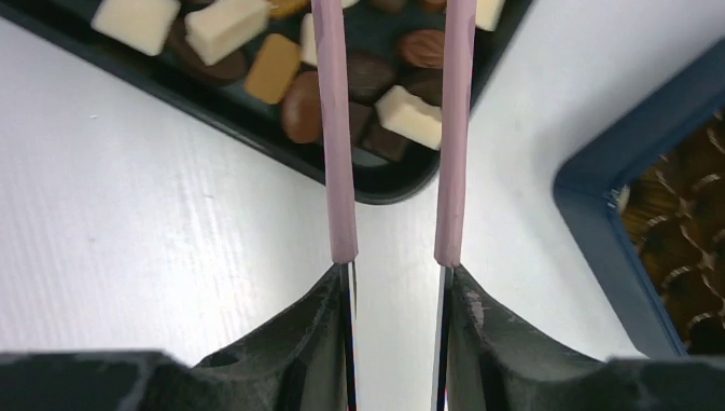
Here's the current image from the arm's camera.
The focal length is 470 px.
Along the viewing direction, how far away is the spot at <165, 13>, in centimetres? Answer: 21.8
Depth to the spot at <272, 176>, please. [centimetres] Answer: 26.1
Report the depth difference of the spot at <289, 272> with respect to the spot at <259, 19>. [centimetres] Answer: 5.0
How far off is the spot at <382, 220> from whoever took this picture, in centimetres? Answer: 27.9
